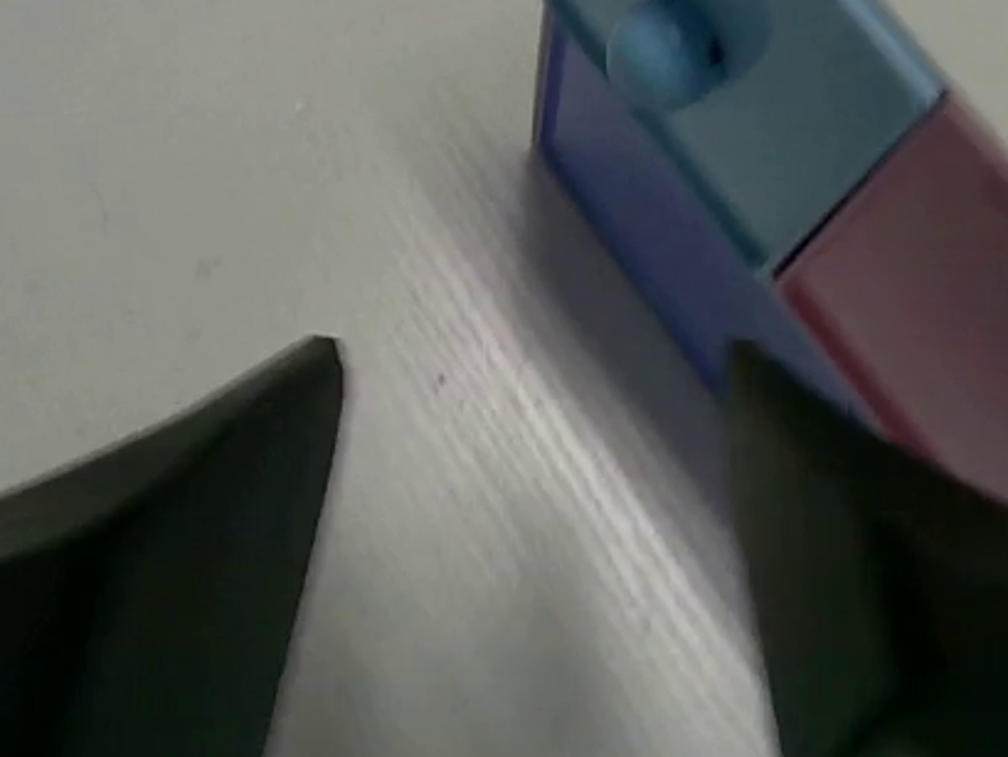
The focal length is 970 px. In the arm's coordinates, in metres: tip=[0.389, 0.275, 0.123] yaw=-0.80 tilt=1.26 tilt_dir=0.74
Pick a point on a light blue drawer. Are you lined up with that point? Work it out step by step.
Light blue drawer: at (809, 82)
Where the gripper would land if lowered vertically: (507, 470)
Offset right in the picture ≈ 0.035 m
Offset up in the picture ≈ 0.030 m
Picture right, in the arm's axes = (cos(yaw), sin(yaw)) = (cos(-0.80), sin(-0.80)) = (0.697, -0.717)
Picture up, in the arm's axes = (-sin(yaw), cos(yaw)) = (0.717, 0.697)
Move = offset right × picture right + offset up × picture up = 0.035 × (0.697, -0.717) + 0.030 × (0.717, 0.697) = (0.046, -0.004) m
Goal = tip + move = (0.389, 0.275) + (0.046, -0.004) = (0.435, 0.271) m
Length of the move = √(0.046² + (-0.004)²) = 0.046 m
Lined up (within 0.02 m)? 0.046 ≥ 0.02, so no
